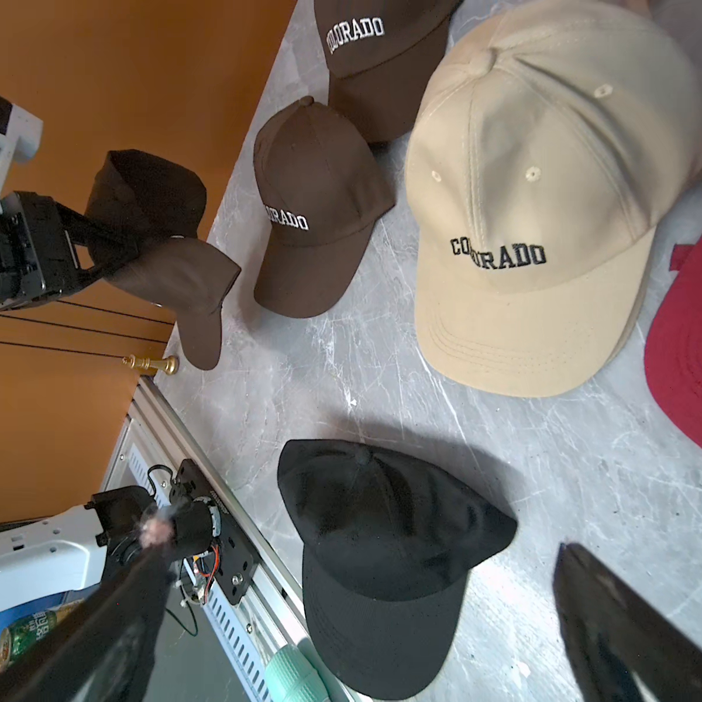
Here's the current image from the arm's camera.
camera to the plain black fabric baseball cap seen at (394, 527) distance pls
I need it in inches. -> 11.8 inches
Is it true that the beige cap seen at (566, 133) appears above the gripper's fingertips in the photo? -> yes
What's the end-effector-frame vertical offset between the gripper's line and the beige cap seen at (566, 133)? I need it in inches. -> 3.4 inches up
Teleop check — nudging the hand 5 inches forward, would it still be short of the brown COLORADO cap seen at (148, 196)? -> yes
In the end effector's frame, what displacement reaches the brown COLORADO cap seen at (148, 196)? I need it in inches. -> 8.4 inches left, then 1.4 inches up, then 13.6 inches forward
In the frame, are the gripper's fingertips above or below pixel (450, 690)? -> above
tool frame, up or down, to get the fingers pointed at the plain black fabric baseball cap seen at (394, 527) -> down
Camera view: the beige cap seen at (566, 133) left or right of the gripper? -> right
